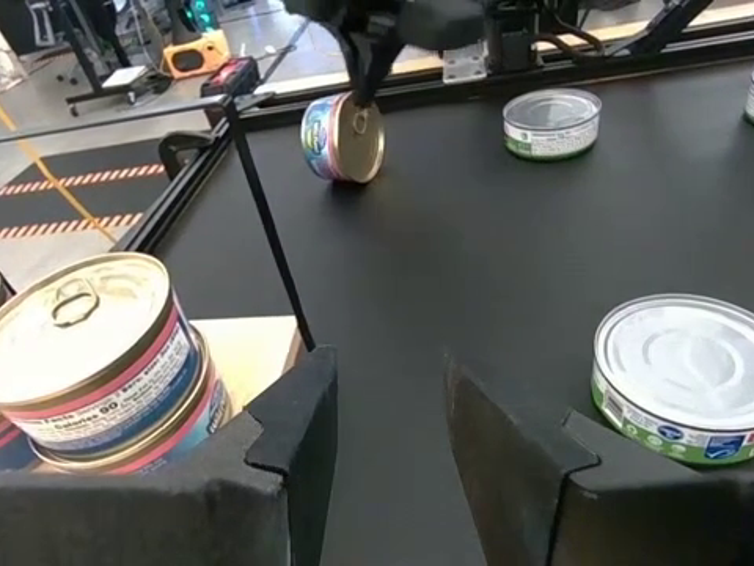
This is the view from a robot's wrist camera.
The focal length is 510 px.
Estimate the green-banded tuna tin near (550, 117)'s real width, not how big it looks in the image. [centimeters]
About 8.2 cm.
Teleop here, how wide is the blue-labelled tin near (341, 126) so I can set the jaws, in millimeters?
Something like 86 mm.
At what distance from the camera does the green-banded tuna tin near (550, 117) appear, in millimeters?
Its depth is about 468 mm.
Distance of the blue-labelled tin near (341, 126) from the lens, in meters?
Roughly 0.466 m from the viewpoint.
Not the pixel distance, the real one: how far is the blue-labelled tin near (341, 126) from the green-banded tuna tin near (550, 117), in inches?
7.6 in or so.
